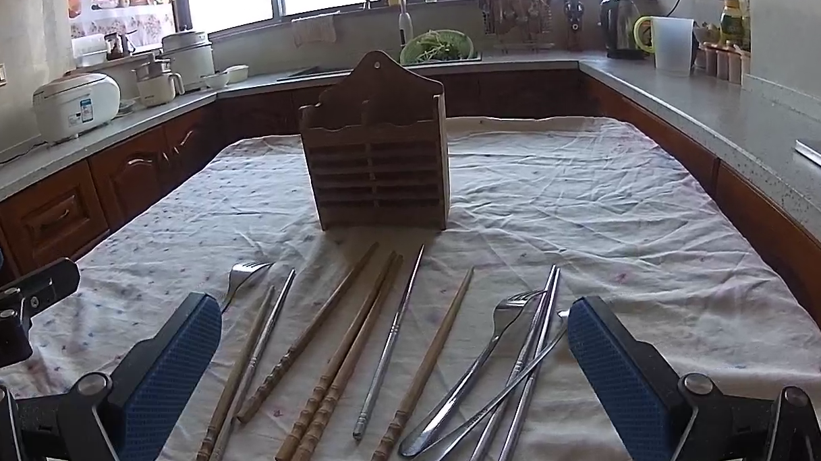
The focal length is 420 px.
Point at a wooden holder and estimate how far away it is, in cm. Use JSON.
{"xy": [376, 156], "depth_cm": 42.5}
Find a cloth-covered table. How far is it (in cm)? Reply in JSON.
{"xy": [619, 199], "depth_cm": 43.3}
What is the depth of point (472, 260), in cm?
37.4
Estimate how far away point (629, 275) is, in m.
0.304
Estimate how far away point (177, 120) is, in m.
1.402
